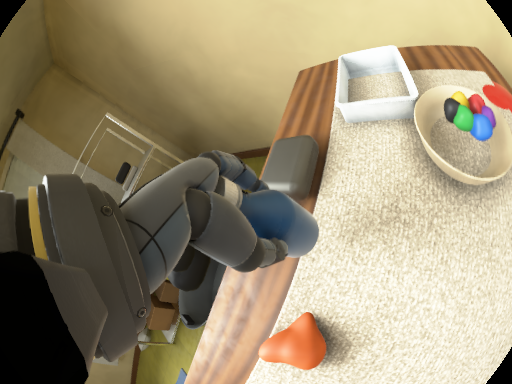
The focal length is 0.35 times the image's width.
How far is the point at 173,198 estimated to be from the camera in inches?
2.42

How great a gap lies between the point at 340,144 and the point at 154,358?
2887 mm

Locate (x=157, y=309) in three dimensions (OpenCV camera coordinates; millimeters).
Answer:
(-927, 1106, 1267)

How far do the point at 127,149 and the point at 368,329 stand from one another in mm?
2372

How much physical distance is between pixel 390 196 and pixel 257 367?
0.317 meters

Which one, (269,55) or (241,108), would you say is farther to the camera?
(241,108)

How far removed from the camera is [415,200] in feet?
0.541

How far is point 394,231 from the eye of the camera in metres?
0.171

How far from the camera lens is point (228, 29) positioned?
1.929 feet

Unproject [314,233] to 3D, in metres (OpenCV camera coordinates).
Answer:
(0.060, 0.043, 0.176)

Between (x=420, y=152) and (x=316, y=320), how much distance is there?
27.1 centimetres

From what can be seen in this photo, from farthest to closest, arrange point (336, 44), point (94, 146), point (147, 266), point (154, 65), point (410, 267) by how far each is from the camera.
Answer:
point (94, 146), point (154, 65), point (336, 44), point (410, 267), point (147, 266)

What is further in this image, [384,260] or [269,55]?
[269,55]

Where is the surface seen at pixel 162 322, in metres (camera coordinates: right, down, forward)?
(-0.923, 1.288, 1.283)

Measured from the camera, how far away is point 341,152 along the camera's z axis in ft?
0.889

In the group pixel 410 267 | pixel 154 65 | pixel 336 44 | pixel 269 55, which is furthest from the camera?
pixel 154 65

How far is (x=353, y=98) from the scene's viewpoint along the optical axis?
29.8cm

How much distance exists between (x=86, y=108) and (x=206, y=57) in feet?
5.727

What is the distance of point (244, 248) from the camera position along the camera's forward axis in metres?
0.083

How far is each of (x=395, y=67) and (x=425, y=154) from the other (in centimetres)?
26.7

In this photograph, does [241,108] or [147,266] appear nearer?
[147,266]

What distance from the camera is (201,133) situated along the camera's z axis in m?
1.658

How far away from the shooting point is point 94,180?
4.365 ft
